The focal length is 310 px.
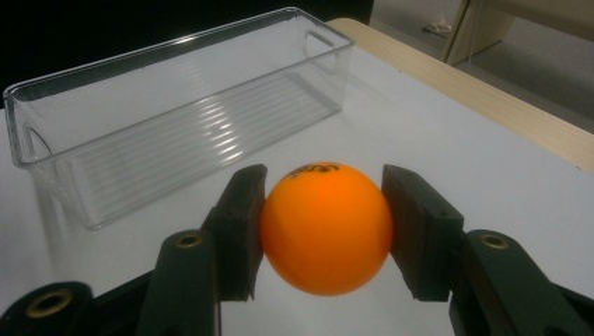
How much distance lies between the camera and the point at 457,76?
40.1 centimetres

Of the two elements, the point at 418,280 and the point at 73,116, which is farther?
the point at 73,116

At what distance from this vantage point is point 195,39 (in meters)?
0.275

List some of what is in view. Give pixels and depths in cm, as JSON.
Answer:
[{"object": "orange ball", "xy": [325, 227], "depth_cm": 7.3}]

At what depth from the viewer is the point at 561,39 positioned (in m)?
1.794

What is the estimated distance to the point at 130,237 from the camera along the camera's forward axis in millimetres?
222

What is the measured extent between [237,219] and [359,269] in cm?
3.2

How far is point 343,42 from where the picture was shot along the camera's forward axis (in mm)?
275

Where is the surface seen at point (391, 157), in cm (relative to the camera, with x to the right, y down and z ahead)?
(8.6, -0.9, 27.7)

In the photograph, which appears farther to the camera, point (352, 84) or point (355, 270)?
point (352, 84)

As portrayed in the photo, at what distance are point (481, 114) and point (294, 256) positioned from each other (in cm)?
35.7

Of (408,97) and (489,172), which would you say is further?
(408,97)

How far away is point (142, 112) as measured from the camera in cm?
28.9

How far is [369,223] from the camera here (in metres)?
0.076

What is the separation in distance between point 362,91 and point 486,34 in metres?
1.747

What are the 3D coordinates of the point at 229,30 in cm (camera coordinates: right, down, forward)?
(-6.4, -13.1, 28.8)

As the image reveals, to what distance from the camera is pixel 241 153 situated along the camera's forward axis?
0.276 metres

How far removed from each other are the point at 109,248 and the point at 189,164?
83mm
